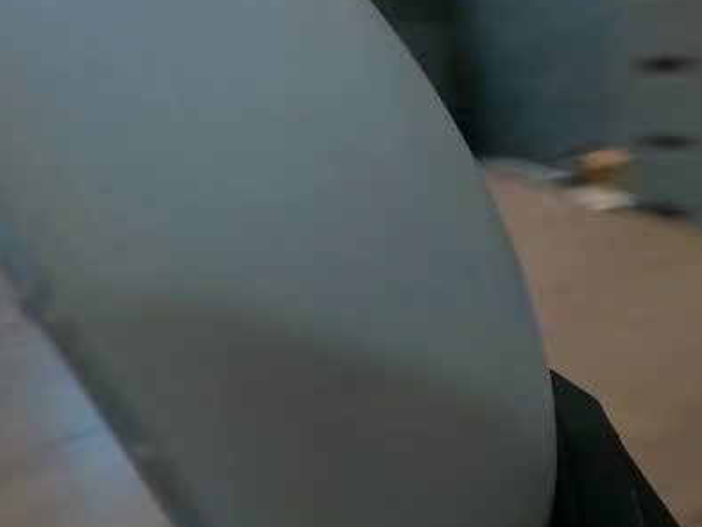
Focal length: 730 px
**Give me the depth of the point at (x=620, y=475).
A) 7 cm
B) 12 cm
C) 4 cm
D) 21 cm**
A

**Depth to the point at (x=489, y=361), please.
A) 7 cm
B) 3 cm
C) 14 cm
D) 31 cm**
A

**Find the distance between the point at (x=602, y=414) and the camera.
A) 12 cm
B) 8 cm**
B

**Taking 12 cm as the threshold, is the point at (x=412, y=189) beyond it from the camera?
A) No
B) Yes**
A

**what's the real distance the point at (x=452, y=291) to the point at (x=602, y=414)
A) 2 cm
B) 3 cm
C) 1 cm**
B

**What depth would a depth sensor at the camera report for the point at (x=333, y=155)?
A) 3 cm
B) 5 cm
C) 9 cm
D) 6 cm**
D

